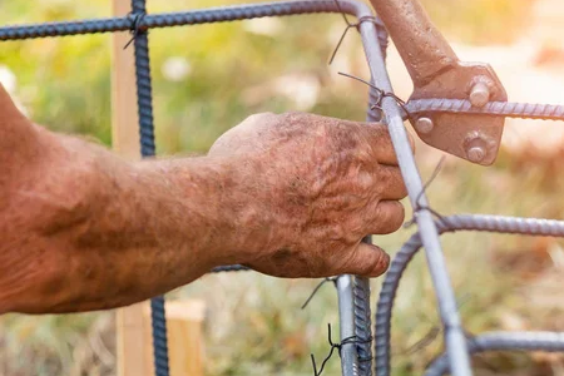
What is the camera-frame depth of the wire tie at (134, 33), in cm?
147.1
